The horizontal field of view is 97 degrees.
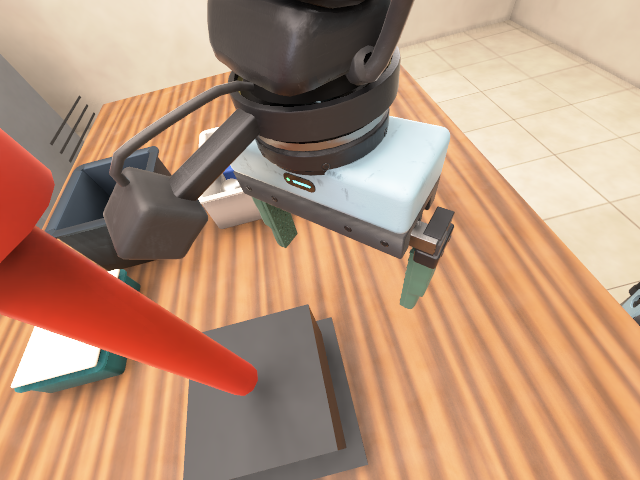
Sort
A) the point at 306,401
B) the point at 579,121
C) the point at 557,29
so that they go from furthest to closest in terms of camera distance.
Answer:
the point at 557,29, the point at 579,121, the point at 306,401

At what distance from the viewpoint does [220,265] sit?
20.86 inches

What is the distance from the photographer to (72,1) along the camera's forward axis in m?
2.038

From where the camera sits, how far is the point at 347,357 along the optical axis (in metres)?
0.404

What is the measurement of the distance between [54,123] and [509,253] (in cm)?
280.2

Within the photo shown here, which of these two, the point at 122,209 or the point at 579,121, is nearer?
the point at 122,209

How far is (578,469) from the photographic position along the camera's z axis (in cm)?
30.5

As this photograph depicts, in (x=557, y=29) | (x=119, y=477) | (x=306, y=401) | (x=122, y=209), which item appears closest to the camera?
(x=122, y=209)

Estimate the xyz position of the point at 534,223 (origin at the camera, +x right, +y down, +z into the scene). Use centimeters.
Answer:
(36.5, -2.8, 48.4)

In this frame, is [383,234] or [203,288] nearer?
[383,234]

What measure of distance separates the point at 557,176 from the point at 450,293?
1664 millimetres

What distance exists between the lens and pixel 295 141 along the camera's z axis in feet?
0.343

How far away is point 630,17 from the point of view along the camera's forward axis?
1.852 meters

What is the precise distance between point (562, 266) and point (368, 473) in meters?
0.403

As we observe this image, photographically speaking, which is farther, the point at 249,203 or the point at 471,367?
the point at 249,203

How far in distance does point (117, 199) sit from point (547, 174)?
80.86 inches

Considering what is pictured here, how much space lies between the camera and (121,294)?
0.397 ft

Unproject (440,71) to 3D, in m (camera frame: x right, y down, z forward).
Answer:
(1.017, -1.423, 2.397)

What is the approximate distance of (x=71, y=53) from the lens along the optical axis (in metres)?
2.263

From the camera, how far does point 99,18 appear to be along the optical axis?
7.013ft

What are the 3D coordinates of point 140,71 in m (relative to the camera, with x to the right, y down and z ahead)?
(-1.552, -1.457, 2.454)

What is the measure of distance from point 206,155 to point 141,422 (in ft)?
1.501

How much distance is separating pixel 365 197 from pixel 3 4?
10.903 ft
